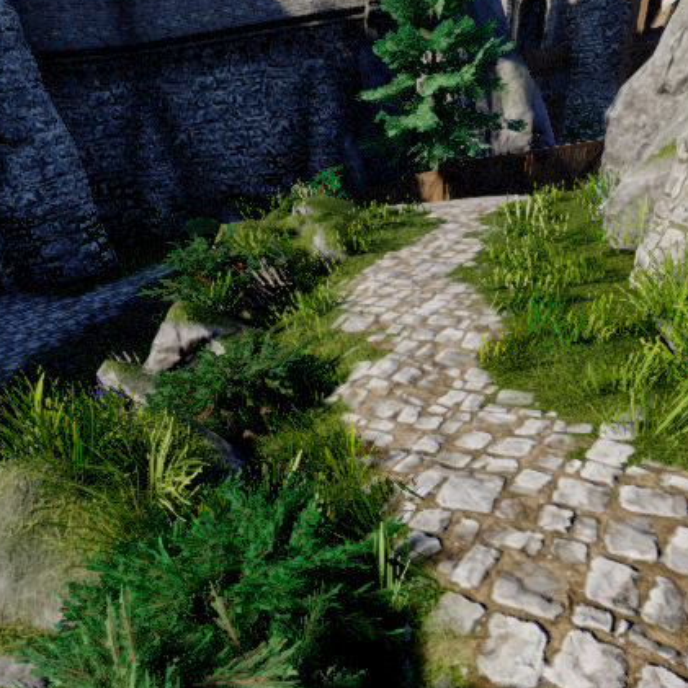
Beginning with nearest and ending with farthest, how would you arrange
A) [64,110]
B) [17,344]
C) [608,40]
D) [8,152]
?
[17,344] → [8,152] → [64,110] → [608,40]

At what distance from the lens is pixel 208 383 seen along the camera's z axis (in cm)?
583

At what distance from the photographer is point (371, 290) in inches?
345

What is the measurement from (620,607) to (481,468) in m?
1.47

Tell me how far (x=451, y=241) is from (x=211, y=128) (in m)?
18.4

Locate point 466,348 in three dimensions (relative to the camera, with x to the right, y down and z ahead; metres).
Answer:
(1.43, 0.10, 6.46)

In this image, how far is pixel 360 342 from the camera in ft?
22.9

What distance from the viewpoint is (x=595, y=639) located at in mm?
2673

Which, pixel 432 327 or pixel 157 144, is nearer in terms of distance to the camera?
pixel 432 327

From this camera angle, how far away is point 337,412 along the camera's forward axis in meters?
5.50

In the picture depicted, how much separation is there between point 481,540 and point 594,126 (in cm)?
4018

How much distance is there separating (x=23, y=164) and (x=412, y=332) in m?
18.7

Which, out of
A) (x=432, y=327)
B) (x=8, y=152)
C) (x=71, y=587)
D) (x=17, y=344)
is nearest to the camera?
(x=71, y=587)

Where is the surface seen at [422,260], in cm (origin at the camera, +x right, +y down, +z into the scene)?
(139, -146, 1011)

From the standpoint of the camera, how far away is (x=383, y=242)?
11554 mm

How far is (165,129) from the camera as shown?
25.4 m

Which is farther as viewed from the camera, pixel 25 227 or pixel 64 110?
pixel 64 110

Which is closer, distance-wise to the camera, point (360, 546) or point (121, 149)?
point (360, 546)

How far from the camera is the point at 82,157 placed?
23.8 meters

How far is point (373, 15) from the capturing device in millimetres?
22929

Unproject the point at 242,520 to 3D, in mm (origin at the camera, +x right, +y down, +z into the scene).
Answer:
(-680, 1185, 3317)

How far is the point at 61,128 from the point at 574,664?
2385cm

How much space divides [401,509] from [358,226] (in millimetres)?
9081
